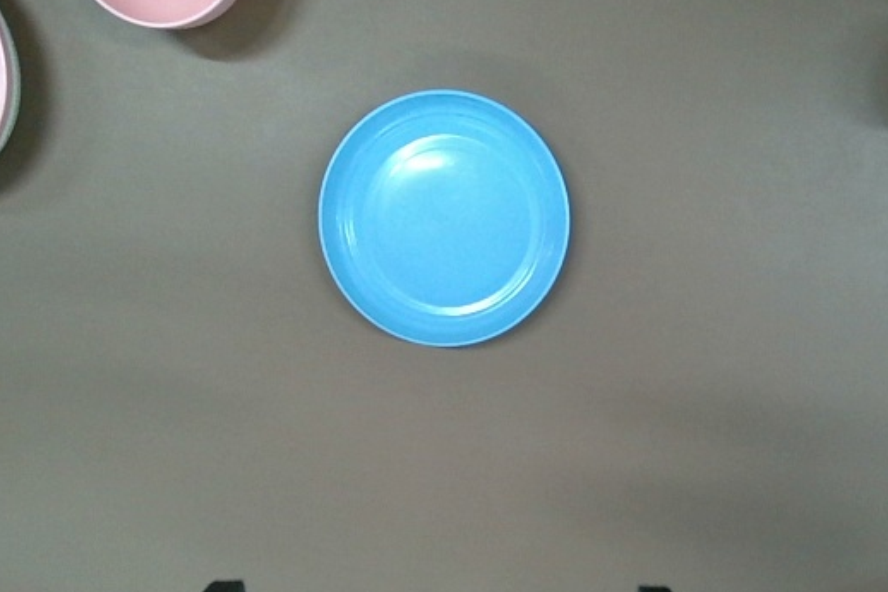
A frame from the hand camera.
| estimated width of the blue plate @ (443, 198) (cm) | 19.9 |
